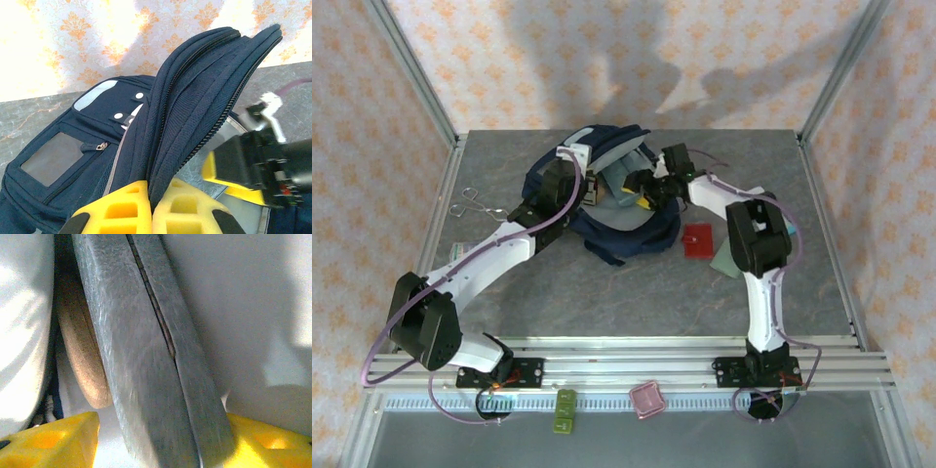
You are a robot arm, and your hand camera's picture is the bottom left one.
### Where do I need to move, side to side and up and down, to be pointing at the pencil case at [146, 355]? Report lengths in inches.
0.2 inches to the left, 1.5 inches up

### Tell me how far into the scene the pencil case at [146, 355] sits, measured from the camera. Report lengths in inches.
2.8 inches

